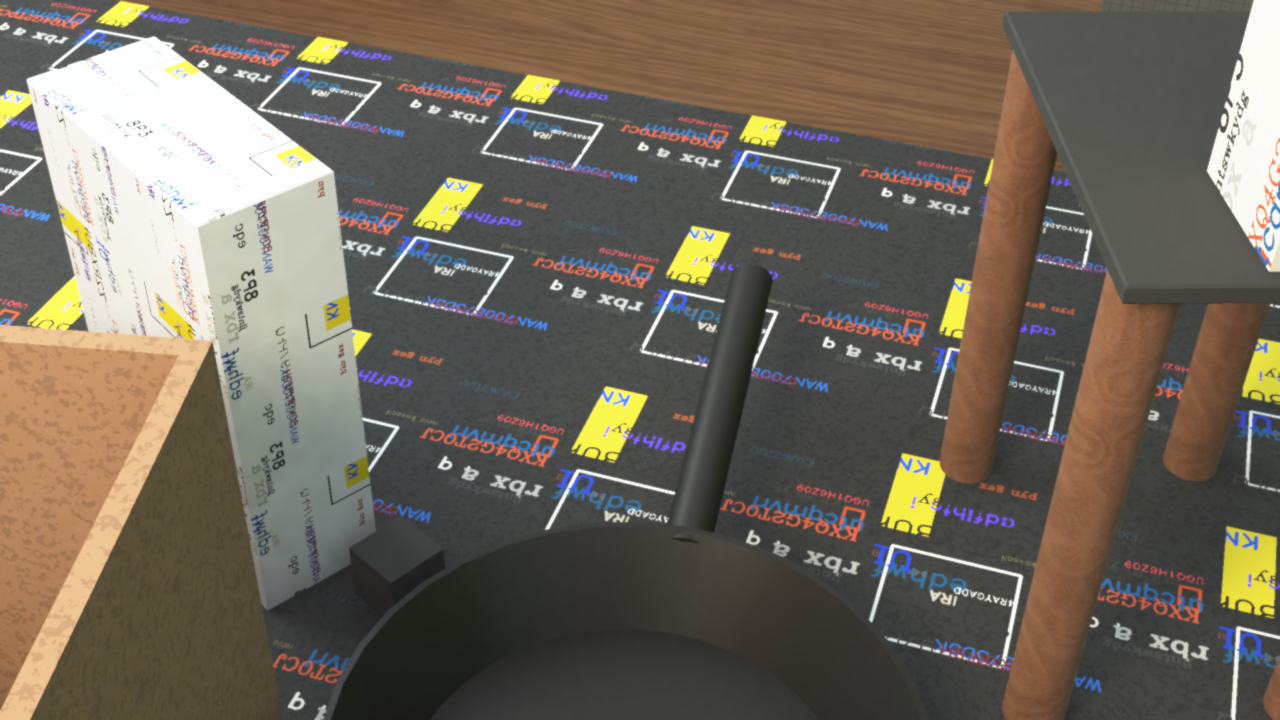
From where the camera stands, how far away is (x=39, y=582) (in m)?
0.624

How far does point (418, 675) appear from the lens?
0.698 metres

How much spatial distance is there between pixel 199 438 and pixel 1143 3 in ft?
6.941

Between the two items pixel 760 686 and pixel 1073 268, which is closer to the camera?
pixel 760 686

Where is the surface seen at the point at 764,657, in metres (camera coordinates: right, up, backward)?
(0.055, -0.131, -0.724)

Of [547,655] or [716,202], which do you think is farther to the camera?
[716,202]

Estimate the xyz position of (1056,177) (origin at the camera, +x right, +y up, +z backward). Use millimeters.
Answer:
(265, 116, -1048)

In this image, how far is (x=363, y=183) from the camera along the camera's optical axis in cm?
102.9

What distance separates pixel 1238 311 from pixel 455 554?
1.257 feet

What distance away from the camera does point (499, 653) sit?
726 mm

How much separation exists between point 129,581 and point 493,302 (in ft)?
1.509

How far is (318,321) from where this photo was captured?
26.89 inches

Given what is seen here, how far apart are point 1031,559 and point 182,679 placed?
414 millimetres

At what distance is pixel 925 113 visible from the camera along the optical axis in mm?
2751

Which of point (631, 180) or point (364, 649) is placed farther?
point (631, 180)

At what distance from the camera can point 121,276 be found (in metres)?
0.712

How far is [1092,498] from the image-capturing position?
2.020 feet

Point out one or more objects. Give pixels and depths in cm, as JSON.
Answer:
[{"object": "box", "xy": [226, 271], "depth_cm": 63.7}]
